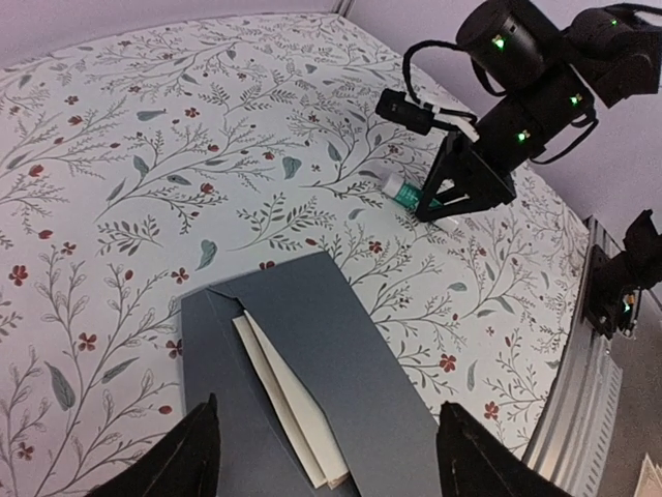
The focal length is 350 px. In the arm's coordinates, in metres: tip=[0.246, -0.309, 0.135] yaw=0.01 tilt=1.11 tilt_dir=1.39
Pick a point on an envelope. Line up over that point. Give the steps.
Envelope: at (304, 305)
Going straight down, the gripper lands at: (254, 442)
Offset right in the image ≈ 0.028 m
Offset up in the image ≈ 0.100 m
Image right, in the arm's axes = (cos(yaw), sin(yaw)) = (cos(0.01), sin(0.01)) = (1.000, 0.010)
Image up, in the arm's axes = (-sin(yaw), cos(yaw)) = (-0.010, 1.000)
Move = offset right * image right + offset up * image up = 0.028 * (1.000, 0.010) + 0.100 * (-0.010, 1.000) = (0.027, 0.100) m
New position = tip + move = (0.246, -0.309) + (0.027, 0.100) = (0.273, -0.209) m
Distance to move = sqrt(0.027^2 + 0.100^2) = 0.104 m
Lined up to begin with (within 0.02 m)? 0.104 >= 0.02, so no
